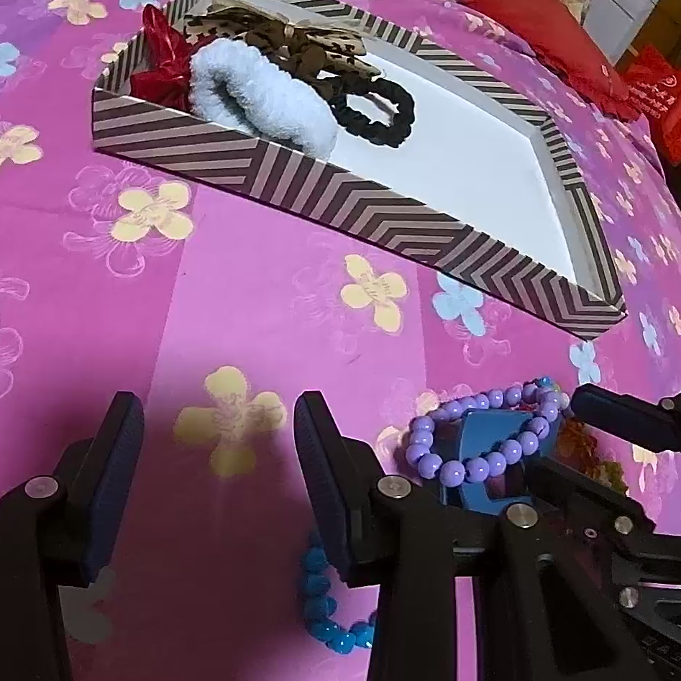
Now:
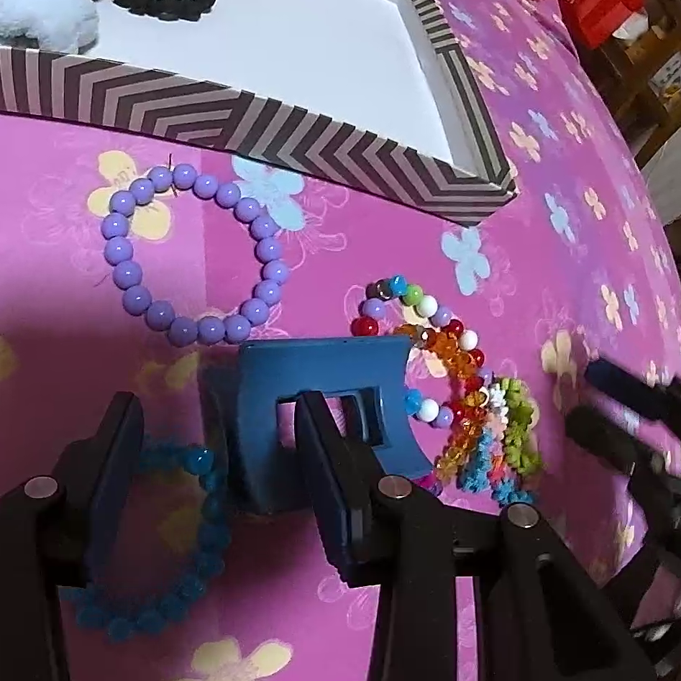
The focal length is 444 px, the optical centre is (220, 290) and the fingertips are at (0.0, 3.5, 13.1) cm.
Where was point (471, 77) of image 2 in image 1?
[594, 212]
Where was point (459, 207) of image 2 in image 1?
[587, 325]
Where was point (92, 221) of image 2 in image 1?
[346, 310]
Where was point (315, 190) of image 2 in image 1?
[490, 305]
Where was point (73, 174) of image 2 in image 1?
[327, 269]
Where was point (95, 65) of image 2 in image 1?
[365, 184]
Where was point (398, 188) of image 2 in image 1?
[547, 307]
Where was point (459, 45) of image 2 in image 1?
[584, 184]
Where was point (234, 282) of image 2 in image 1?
[443, 373]
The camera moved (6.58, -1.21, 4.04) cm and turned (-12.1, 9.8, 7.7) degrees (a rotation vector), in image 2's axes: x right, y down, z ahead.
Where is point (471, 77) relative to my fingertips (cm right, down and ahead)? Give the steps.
In image 1: (594, 212)
Lens distortion: too large to triangulate
Depth by eye ≈ 21.6 cm
Right of the camera ≈ 15.3 cm
Down from the camera ≈ -13.0 cm
Offset = (right, down, depth) − fingertips = (15.3, -13.0, 21.6) − (0.0, 3.5, 13.1) = (15.3, -16.5, 8.5) cm
If I closed now, would that point be between the fingertips? no
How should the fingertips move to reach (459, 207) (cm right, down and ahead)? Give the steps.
In image 1: (587, 325)
Lens distortion: too large to triangulate
Depth by eye ≈ 19.6 cm
Right of the camera ≈ 12.0 cm
Down from the camera ≈ -4.1 cm
Offset = (right, down, depth) − fingertips = (12.0, -4.1, 19.6) − (0.0, 3.5, 13.1) = (12.0, -7.6, 6.5) cm
If I closed now, would that point be between the fingertips? no
